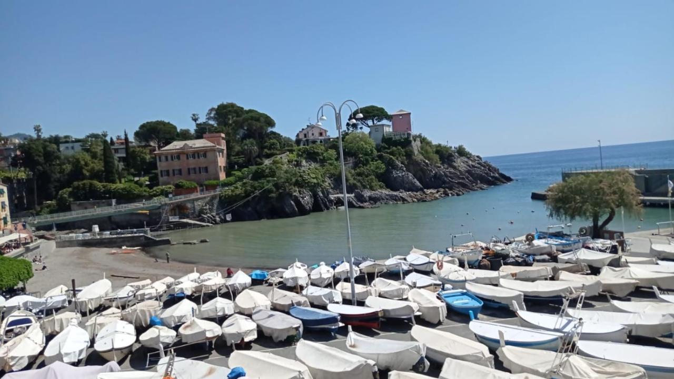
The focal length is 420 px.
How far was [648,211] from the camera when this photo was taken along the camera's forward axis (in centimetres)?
4909

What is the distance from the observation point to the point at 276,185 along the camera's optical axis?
6619 centimetres

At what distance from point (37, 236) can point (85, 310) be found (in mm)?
32965

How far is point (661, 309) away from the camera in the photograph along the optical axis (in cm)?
1295

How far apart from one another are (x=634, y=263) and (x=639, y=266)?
2.12 m

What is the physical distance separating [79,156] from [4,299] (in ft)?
186

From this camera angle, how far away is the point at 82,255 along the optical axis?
38875mm

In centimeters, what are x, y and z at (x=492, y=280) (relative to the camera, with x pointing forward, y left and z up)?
(1906, -703, -413)

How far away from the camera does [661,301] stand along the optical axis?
48.9 ft

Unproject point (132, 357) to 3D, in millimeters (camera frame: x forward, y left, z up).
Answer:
(14070, 6832, -5607)

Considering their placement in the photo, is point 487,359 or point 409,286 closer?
point 487,359

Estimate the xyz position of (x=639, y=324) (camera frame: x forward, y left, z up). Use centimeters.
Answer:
(1212, -873, -390)

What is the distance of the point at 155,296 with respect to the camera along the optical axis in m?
20.0

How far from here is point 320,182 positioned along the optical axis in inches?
2798

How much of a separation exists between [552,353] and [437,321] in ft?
17.3

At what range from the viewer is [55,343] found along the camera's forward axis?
1320 cm

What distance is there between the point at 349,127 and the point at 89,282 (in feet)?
72.3

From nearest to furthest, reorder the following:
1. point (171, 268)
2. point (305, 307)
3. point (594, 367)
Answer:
point (594, 367) → point (305, 307) → point (171, 268)

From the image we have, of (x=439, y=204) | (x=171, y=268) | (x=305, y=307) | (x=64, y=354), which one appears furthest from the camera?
(x=439, y=204)

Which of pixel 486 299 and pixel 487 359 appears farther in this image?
pixel 486 299

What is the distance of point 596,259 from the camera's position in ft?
67.6

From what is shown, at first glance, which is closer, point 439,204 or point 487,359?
point 487,359

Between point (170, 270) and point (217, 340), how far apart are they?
17.4 meters
